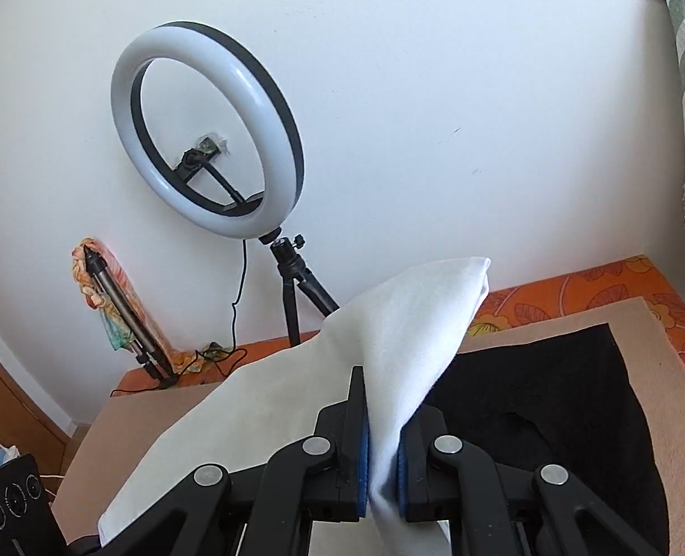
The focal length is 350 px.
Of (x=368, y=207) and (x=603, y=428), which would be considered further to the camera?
(x=368, y=207)

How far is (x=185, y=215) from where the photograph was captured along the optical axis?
0.39 m

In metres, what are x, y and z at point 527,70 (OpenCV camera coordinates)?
(0.197, -0.233, 0.293)

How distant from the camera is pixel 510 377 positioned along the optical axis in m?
0.24

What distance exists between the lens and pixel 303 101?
36.5cm

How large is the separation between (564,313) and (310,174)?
0.37 m

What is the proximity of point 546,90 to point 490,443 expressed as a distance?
0.36 meters

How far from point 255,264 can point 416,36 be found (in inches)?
15.09

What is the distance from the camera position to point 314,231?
46.6cm

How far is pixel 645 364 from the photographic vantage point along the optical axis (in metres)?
0.26

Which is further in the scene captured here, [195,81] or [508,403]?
[195,81]

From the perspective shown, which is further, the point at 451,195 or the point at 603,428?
the point at 451,195

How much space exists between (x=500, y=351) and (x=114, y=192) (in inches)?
23.75

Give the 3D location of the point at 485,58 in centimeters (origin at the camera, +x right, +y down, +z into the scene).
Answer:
(14.8, -24.2, 29.8)

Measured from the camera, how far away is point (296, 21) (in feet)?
1.02

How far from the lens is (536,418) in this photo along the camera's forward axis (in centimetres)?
20.2

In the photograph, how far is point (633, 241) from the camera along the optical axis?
367 millimetres
